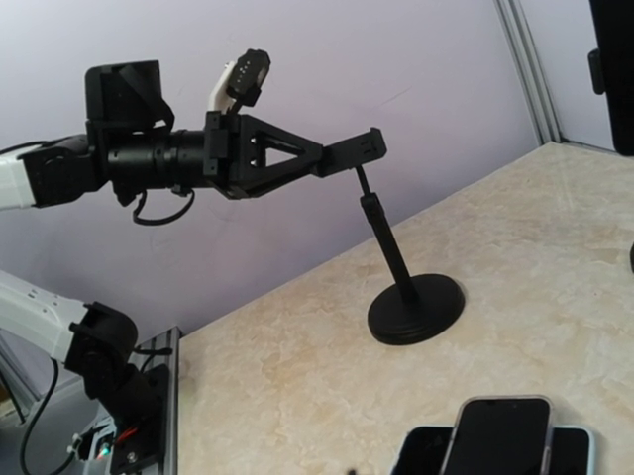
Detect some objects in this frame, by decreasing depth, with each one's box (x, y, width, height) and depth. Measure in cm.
1. black phone stand: [356, 166, 110, 179]; 54.4 cm
2. black smartphone: [392, 426, 203, 49]; 37.6 cm
3. black smartphone: [440, 396, 112, 79]; 34.0 cm
4. black smartphone: [590, 0, 44, 155]; 33.3 cm

